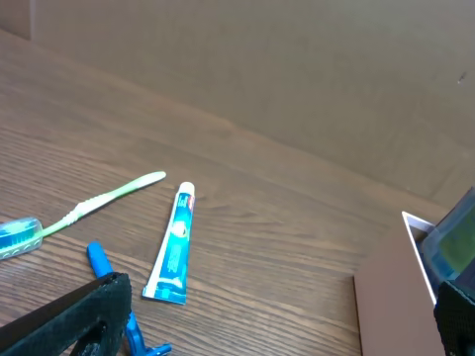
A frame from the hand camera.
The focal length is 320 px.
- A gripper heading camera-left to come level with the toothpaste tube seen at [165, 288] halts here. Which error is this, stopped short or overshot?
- Stopped short
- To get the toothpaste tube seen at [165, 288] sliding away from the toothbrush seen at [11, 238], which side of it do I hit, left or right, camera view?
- Left
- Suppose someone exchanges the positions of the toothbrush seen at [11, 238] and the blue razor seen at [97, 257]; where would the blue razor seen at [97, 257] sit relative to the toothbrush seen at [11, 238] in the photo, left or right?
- Left
